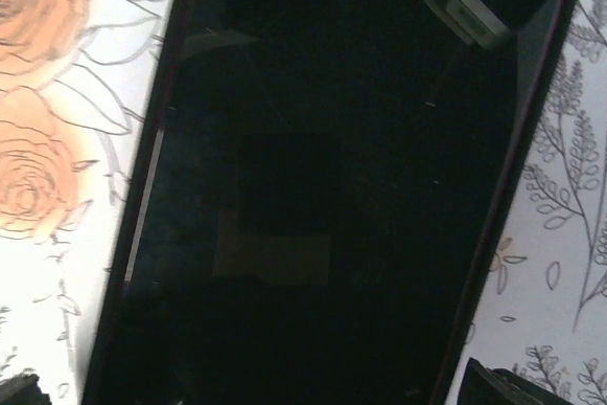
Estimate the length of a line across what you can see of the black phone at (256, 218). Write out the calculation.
Physical span ≈ 8.5 cm
Edges: (130, 189), (486, 273)
Apparent span = √((486 − 130)² + (273 − 189)²) = 366 px
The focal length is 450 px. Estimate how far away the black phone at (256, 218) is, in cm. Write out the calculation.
Depth = focal length × physical span / apparent span = 450 × 8.5 / 366 = 10.5 cm
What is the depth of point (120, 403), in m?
0.109
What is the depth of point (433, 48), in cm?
9.7
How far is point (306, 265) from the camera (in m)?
0.103
